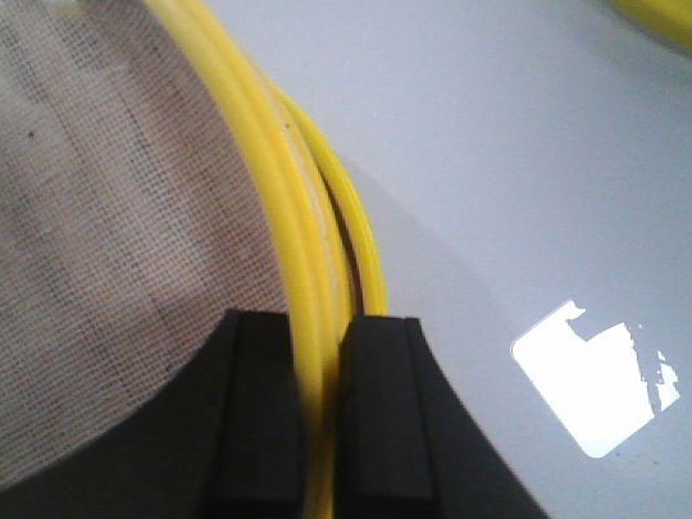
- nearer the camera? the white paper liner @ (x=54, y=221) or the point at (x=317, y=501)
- the point at (x=317, y=501)
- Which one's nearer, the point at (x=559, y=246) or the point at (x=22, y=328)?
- the point at (x=22, y=328)
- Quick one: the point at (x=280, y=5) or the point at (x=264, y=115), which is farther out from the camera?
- the point at (x=280, y=5)
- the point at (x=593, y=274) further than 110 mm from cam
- yes
